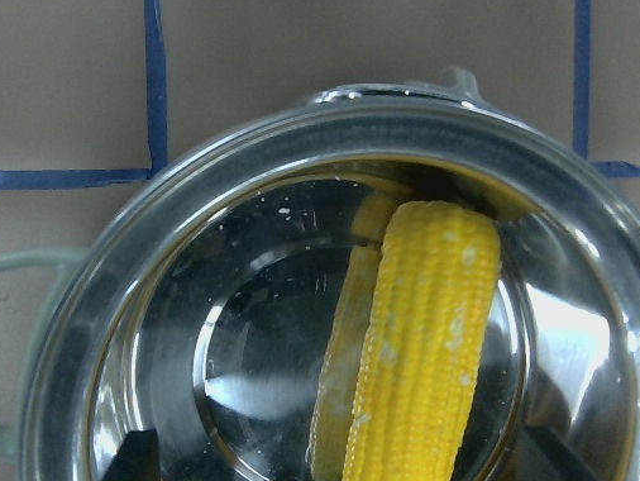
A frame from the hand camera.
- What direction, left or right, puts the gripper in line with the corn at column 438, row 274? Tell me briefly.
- Hmm, right.
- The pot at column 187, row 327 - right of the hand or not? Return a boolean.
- False
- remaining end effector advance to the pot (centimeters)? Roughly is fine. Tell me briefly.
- 12 centimetres ahead.
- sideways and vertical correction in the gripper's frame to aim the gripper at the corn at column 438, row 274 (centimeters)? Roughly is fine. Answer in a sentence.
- Go 5 centimetres right and 3 centimetres up.
